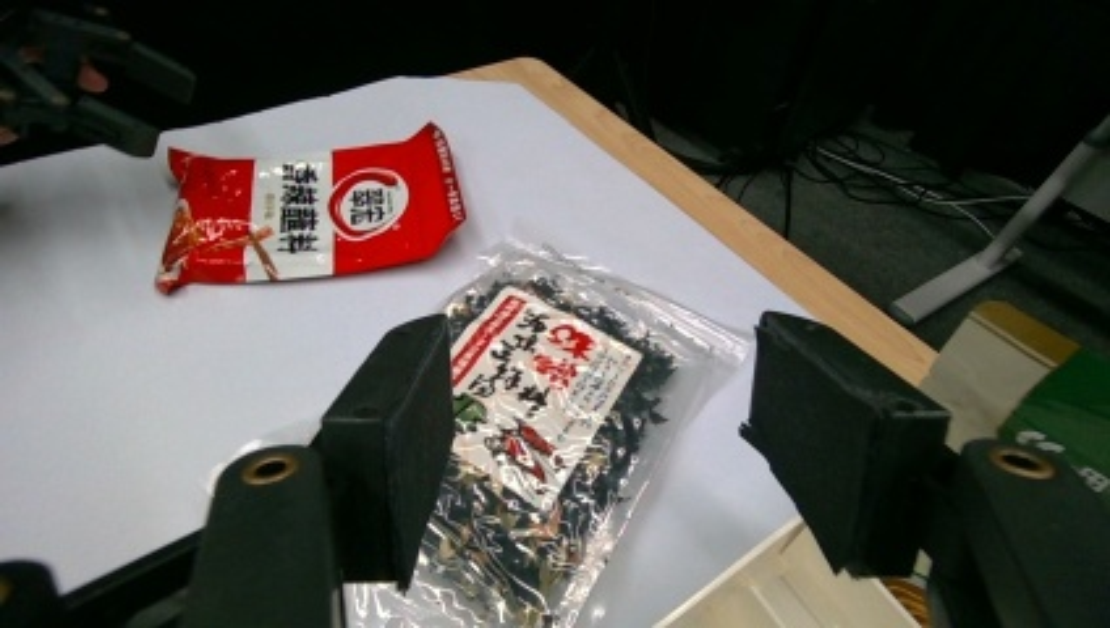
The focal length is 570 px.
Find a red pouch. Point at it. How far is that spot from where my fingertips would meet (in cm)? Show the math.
Where the fingertips would meet: at (599, 347), depth ≈ 11.2 cm
Red pouch: at (349, 210), depth ≈ 44.8 cm
Forward = object depth − fingertip depth = 44.8 − 11.2 = 33.6 cm
Right of the fingertips ≈ -17.0 cm
Down from the fingertips ≈ -8.8 cm
Total distance = √(forward² + right² + down²) = √(33.6² + (-17.0)² + (-8.8)²) = 38.7 cm
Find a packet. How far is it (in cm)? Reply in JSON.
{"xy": [587, 362], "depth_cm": 34.3}
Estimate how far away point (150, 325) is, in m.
0.364
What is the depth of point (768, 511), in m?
0.316
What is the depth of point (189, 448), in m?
0.312
